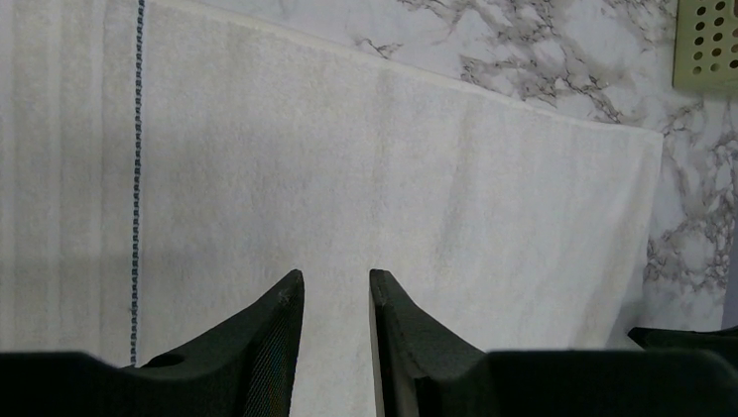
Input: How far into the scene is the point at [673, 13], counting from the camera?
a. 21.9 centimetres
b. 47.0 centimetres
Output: b.
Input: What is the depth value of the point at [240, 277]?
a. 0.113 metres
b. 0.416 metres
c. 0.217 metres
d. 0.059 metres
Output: c.
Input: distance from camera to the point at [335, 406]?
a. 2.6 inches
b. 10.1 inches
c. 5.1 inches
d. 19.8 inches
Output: b.
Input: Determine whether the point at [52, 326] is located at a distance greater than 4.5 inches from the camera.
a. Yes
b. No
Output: a.
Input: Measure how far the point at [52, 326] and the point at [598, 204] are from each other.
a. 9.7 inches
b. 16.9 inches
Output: b.
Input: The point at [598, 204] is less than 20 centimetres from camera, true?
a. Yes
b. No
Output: b.
